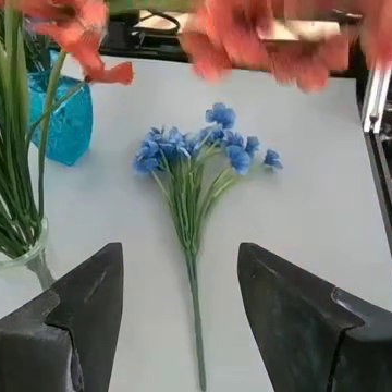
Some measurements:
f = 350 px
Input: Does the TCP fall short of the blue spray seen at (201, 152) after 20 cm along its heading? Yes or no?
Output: yes
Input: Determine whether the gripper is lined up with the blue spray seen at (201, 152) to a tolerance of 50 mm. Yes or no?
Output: no
